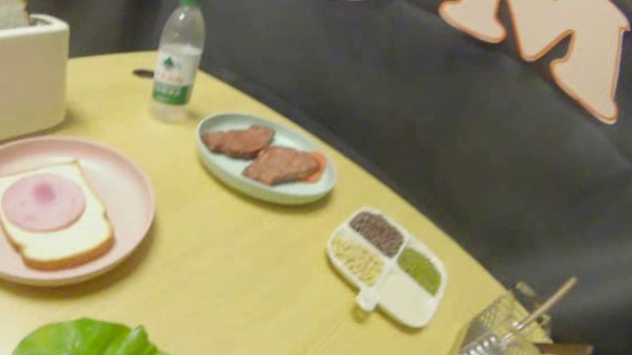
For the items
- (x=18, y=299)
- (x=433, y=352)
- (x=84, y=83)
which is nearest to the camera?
(x=18, y=299)

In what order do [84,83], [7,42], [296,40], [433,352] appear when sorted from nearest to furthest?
[7,42] → [433,352] → [84,83] → [296,40]

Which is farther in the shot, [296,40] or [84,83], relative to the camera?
[296,40]

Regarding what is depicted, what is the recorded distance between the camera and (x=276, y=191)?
429 millimetres

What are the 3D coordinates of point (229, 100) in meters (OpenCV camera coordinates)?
(-0.153, -0.168, 0.680)

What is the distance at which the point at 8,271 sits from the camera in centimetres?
19.5

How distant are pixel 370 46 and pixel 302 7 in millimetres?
169

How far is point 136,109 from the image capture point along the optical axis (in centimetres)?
52.3

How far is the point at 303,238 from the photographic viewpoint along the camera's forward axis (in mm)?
423

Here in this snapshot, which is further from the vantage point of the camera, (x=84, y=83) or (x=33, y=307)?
(x=84, y=83)

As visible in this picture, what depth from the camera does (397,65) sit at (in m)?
0.664

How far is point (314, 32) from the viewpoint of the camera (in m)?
0.722

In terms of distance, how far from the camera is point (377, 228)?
1.561ft

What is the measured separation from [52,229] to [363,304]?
0.301 metres

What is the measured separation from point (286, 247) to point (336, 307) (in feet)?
0.306

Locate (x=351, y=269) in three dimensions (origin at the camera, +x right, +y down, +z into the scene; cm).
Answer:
(4.1, 10.7, 38.6)

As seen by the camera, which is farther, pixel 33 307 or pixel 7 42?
pixel 7 42

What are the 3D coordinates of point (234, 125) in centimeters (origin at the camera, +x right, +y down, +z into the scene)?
(-12.0, -9.2, 55.8)

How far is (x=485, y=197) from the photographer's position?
0.596 metres

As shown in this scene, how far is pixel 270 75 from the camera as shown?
2.663ft

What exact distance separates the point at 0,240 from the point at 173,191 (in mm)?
201

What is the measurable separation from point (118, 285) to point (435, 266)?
0.380 metres

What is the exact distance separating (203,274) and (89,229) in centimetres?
11.5
